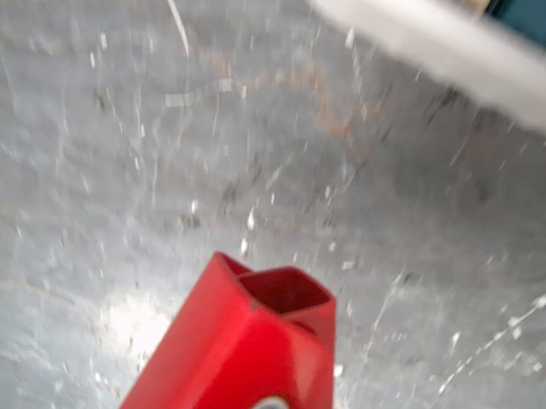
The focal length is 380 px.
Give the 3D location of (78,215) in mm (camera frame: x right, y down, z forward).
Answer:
(-92, 6, 195)

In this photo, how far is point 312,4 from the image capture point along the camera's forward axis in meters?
0.184

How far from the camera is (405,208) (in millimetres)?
181

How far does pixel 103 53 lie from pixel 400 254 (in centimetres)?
16.6

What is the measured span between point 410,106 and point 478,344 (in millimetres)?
118

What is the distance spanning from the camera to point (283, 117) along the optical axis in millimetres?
186

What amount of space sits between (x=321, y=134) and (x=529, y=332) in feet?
0.472

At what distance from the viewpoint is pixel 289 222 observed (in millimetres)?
186

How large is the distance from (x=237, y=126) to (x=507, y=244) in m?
0.145

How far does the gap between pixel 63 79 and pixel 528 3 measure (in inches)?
7.92

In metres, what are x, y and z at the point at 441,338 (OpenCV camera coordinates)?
(0.087, 0.065, 0.180)

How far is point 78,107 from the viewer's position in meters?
0.194

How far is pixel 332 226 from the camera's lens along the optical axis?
0.184 metres

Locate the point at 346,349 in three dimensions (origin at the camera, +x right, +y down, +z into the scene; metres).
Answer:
(0.038, 0.070, 0.184)

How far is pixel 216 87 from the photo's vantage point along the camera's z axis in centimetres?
18.8

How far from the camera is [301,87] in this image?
18.5cm

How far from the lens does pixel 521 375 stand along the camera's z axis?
0.176 metres

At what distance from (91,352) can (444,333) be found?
18.0 centimetres
